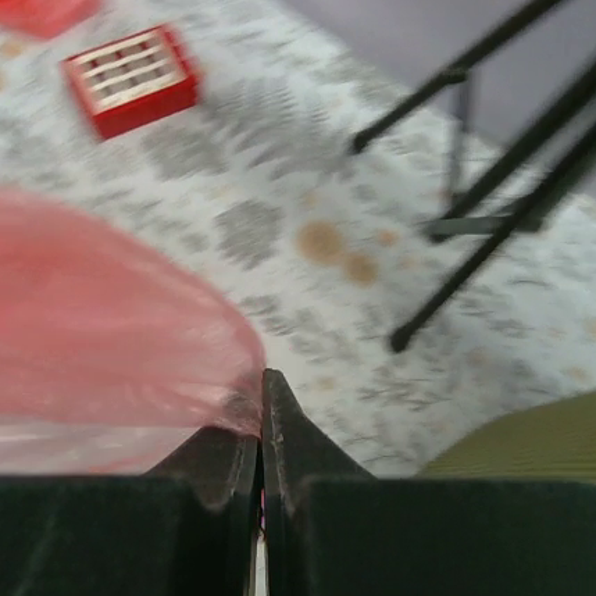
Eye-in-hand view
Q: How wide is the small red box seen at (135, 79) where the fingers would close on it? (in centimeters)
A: 9.8 centimeters
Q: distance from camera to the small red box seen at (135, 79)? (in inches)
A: 17.6 inches
